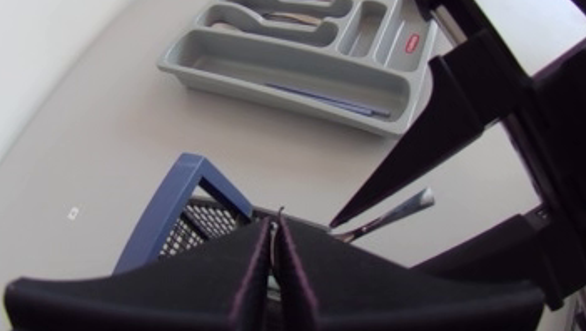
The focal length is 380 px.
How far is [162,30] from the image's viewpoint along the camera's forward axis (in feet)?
2.152

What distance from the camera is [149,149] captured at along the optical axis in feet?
1.654

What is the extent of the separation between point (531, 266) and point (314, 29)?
1.584 feet

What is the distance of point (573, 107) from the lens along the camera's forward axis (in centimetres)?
9.6

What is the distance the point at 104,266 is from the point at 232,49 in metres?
0.353

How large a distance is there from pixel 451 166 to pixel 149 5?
0.681 m

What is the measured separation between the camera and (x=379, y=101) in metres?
0.468

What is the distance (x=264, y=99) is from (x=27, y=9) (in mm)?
508

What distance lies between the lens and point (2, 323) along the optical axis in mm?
393

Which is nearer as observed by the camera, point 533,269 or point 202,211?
point 533,269

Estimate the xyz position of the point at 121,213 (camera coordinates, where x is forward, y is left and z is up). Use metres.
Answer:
(0.457, 0.223, -0.066)

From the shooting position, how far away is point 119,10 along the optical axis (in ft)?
2.459

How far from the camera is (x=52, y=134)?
0.570 metres

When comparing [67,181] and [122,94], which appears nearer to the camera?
[67,181]

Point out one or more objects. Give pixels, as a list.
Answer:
- spoon (384,213)

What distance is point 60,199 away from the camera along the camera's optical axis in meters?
0.489

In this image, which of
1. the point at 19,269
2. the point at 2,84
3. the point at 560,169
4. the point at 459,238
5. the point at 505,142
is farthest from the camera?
the point at 2,84

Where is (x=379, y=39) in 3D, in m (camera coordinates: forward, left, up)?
(0.470, -0.116, 0.164)
